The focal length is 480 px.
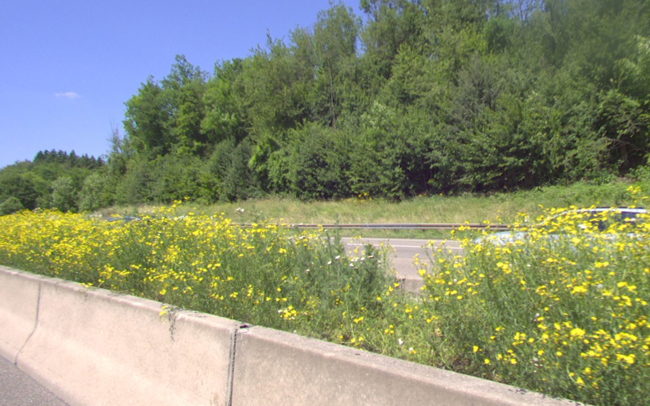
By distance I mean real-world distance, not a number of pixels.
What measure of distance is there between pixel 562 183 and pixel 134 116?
69.0 m

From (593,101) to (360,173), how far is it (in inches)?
688

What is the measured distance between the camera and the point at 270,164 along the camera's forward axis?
4700 centimetres

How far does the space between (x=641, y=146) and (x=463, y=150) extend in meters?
10.6

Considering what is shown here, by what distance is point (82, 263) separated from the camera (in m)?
4.60

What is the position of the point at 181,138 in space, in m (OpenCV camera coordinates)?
(-17.67, -7.81, 62.08)

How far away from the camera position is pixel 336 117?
51.3 metres

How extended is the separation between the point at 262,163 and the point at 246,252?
43.9 meters

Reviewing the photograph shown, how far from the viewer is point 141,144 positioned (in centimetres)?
7450

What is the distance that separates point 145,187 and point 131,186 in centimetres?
214

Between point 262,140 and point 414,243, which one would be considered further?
point 262,140

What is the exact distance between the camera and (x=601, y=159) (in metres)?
27.4

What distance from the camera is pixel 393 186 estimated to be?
3488 cm

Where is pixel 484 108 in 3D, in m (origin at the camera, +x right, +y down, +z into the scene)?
(10.44, -5.99, 30.89)

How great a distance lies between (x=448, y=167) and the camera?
3186 cm

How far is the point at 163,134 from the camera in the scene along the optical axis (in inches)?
3124

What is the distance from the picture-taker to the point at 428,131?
34.0m

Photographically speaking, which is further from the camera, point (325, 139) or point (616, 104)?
point (325, 139)

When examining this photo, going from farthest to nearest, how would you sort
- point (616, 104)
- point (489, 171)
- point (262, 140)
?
1. point (262, 140)
2. point (489, 171)
3. point (616, 104)

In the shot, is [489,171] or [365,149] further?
[365,149]

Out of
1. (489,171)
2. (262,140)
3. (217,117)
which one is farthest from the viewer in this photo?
(217,117)

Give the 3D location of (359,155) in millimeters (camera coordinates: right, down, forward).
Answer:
(2631, -3469, 36619)

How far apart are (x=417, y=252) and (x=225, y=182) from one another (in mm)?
37323
